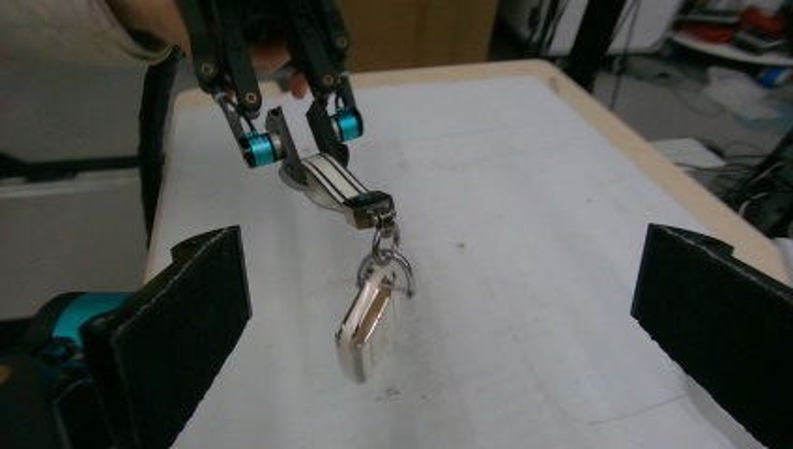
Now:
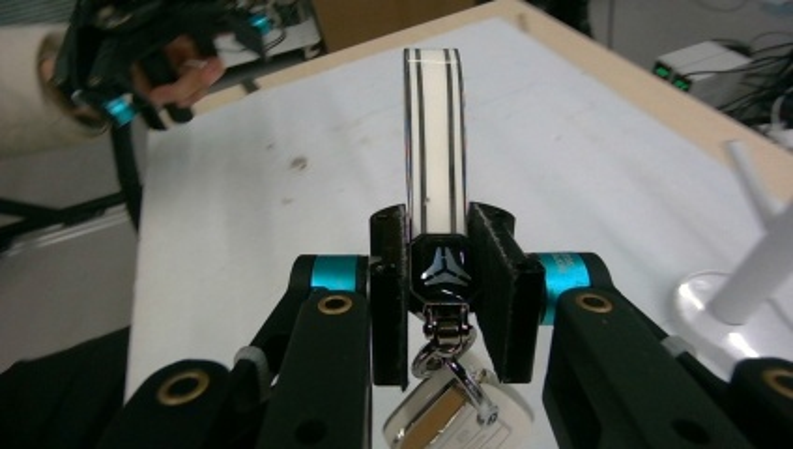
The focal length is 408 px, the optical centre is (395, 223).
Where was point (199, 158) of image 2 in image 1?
[230, 146]
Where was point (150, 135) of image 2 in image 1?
[178, 112]
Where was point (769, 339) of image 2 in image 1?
hidden
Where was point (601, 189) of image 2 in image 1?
[628, 256]
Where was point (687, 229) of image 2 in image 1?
hidden
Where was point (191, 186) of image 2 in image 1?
[220, 172]
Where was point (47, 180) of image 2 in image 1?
[19, 132]
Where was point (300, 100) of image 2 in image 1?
hidden
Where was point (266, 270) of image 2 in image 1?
[296, 273]
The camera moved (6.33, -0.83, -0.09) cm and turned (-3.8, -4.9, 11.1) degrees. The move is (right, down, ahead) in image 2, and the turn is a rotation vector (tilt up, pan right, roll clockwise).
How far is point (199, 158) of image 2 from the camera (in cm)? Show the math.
Match in image 1: (230, 146)
Lens distortion: small
Corrected for the turn = (230, 146) rotated by (3.8, 4.9, -11.1) degrees = (254, 150)
Shift in x = 254 - 199 = 55 px
Pixels from centre = 254 - 395 = -141 px
Depth = (focal length * move right - pixels from centre * move ahead) / shift = (408 * 6.33 - (-141) * (-0.09)) / 55 = (2582.64 - 12.69) / 55 = 2569.95 / 55 = 46.7 cm
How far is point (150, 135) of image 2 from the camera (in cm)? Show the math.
Match in image 1: (178, 112)
Lens distortion: small
Corrected for the turn = (178, 112) rotated by (3.8, 4.9, -11.1) degrees = (199, 128)
Shift in x = 199 - 150 = 49 px
Pixels from centre = 199 - 395 = -196 px
Depth = (focal length * move right - pixels from centre * move ahead) / shift = (408 * 6.33 - (-196) * (-0.09)) / 49 = (2582.64 - 17.64) / 49 = 2565 / 49 = 52.3 cm
